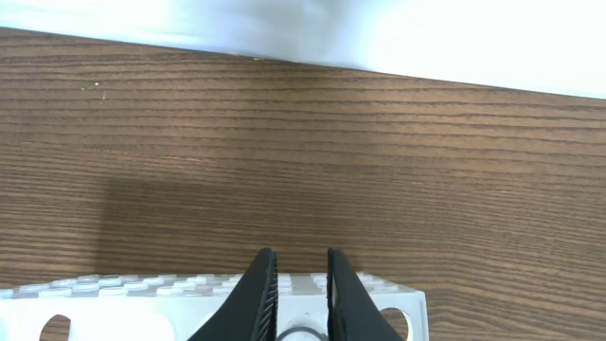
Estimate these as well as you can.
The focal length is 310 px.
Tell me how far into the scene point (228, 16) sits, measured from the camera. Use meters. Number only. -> 0.215
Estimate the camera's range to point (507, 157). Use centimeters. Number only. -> 23.5
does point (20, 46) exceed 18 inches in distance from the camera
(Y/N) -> N
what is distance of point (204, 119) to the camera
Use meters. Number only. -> 0.226
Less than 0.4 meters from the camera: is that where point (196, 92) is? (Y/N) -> Y
